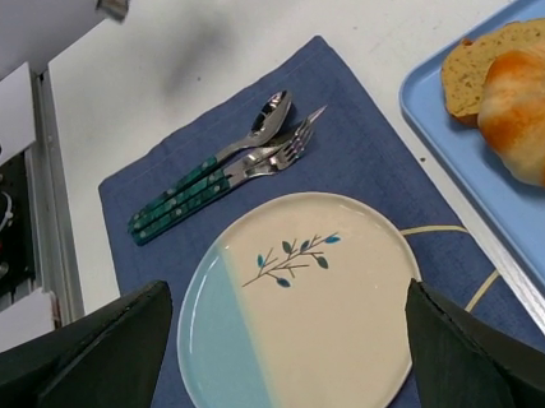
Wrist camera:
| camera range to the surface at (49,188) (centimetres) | 64.0 |
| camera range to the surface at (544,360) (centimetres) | 8.3 |
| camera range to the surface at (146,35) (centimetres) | 70.0 |
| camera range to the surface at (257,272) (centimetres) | 42.5 |
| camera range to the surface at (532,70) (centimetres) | 33.6 |
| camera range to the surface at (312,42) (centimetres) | 52.9 |
